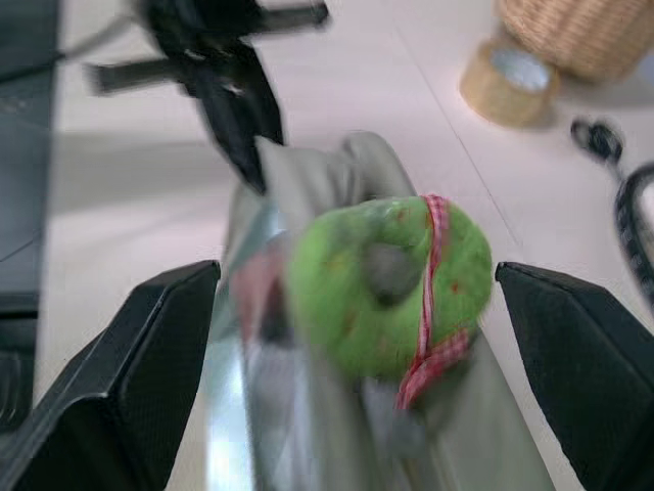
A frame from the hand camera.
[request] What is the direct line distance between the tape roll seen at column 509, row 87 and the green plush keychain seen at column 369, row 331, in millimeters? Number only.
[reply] 413
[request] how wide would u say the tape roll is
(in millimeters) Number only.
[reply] 104
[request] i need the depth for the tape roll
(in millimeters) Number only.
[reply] 429
